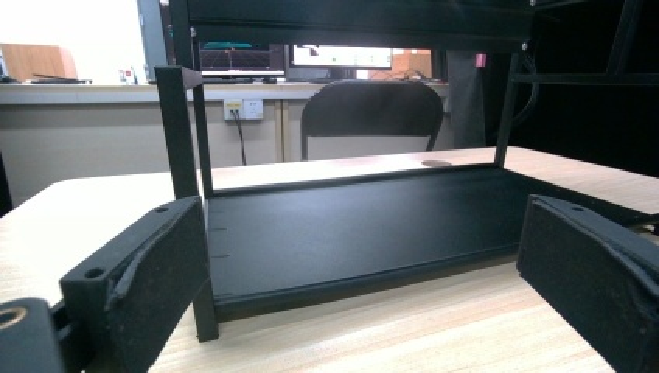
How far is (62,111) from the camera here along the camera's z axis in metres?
1.28

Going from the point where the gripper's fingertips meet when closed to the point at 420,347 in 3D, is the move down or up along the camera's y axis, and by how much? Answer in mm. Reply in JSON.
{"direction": "down", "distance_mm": 99}

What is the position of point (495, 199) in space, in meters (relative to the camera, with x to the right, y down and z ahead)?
(0.228, 0.017, 0.465)

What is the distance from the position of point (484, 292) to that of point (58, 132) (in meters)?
1.59

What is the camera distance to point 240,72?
179.2 cm

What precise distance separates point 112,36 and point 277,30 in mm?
3207

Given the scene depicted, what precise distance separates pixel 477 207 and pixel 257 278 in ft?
1.00

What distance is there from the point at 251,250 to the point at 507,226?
281 millimetres

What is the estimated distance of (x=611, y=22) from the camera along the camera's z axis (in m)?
1.13

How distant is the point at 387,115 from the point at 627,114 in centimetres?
81.8

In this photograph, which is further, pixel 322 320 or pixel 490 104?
pixel 490 104

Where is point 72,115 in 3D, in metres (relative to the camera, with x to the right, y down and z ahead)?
(-0.996, -0.278, 1.299)

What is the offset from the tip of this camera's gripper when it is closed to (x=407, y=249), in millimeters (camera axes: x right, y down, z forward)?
(65, 52, 208)

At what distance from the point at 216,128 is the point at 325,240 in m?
1.30

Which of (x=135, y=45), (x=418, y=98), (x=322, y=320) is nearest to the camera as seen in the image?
(x=322, y=320)

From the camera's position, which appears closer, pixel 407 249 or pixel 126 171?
pixel 407 249

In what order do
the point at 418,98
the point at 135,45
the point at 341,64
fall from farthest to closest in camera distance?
the point at 135,45
the point at 341,64
the point at 418,98

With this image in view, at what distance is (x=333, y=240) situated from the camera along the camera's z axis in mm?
343

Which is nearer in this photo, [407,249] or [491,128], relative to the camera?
[407,249]

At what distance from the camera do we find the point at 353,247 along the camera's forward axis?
0.33 metres

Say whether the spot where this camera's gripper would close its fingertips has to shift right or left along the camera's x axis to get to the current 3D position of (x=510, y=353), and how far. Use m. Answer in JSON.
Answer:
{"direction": "right", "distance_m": 0.109}

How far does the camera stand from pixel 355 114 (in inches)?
42.00

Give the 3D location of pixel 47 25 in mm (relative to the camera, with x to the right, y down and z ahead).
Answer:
(-2267, -1301, 2702)

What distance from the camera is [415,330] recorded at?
0.24m

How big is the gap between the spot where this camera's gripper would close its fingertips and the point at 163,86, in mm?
128

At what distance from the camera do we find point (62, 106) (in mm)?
1278

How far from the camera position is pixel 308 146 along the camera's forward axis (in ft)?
5.55
